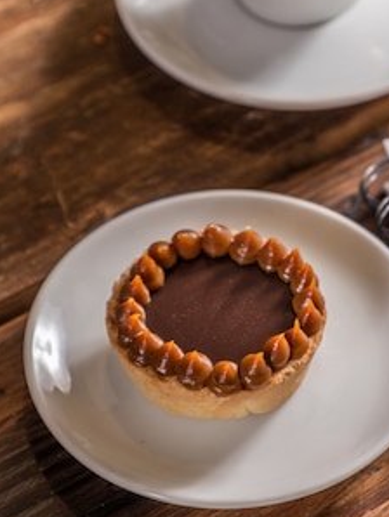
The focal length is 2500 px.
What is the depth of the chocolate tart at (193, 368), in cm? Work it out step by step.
Opposite edges: (105, 321), (326, 321)
Actual span ≈ 7.1 cm
Span in pixels = 326 − 105 = 221 px
Distance from the camera = focal length × actual span / span in pixels = 2500 × 7.1 / 221 = 80.3 cm
